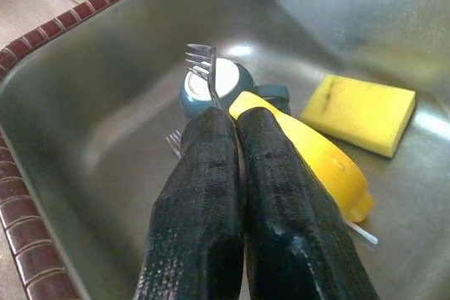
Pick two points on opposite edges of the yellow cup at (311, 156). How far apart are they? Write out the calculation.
True span ≈ 13.7 cm
Edges: (241, 92), (370, 209)
Span in the image = √((370 - 241)² + (209 - 92)²) = 174 px
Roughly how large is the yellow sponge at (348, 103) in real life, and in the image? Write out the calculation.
True span ≈ 9.1 cm
Edges: (316, 91), (405, 126)
Span in the image = √((405 - 316)² + (126 - 91)²) = 96 px
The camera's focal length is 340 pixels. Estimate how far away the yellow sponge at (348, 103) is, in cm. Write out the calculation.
Distance from the camera = focal length · true span / span in the image = 340 · 9.1 / 96 = 32.2 cm
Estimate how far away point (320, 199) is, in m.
0.062
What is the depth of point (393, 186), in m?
0.291
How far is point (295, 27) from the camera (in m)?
0.388
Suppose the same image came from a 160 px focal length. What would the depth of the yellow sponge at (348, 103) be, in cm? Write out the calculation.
Distance from the camera = focal length · true span / span in the image = 160 · 9.1 / 96 = 15.2 cm
